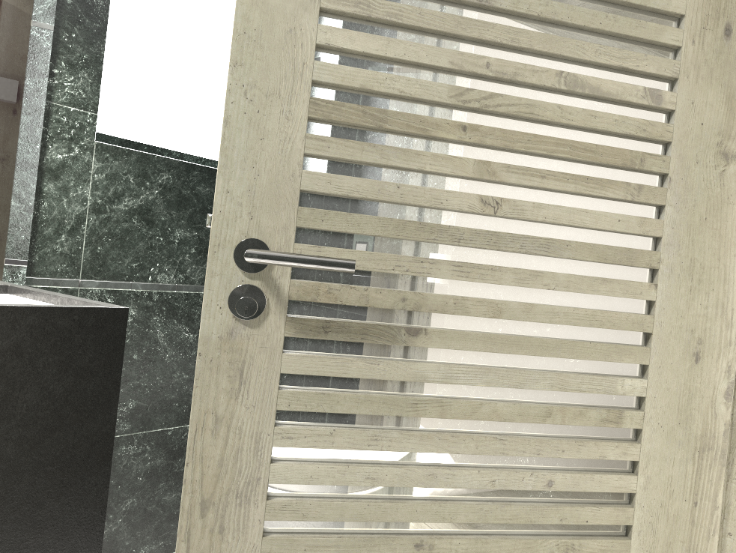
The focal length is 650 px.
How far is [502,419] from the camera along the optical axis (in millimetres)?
1242

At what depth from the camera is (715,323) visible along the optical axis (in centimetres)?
128

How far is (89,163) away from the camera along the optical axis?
2.35 metres

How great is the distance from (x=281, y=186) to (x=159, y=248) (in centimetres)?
150

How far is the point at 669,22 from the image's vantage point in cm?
127

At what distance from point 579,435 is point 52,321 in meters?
1.24

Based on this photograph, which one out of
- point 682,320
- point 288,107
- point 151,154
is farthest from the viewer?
point 151,154

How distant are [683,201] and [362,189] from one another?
66cm

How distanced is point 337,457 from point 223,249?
43cm

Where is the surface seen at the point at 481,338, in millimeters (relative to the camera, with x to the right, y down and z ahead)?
(215, 118, 1234)

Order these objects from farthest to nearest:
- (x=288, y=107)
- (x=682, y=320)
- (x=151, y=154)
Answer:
(x=151, y=154) > (x=682, y=320) > (x=288, y=107)

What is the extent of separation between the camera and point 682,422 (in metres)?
1.28

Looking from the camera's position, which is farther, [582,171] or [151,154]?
[151,154]

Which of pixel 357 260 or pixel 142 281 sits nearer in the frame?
pixel 357 260

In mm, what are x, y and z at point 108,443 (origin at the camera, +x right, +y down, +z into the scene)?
(-658, 430, 1811)

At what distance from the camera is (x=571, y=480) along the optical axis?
1.26 metres

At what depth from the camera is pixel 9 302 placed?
2045 millimetres

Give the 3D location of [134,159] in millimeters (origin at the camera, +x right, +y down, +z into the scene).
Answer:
(-810, -414, 2456)

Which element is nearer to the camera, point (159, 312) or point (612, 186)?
point (612, 186)

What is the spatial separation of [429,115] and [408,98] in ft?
0.16

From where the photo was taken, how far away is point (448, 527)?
1.26 metres

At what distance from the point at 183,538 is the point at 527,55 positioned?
108 centimetres

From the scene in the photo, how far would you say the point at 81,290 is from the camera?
237cm
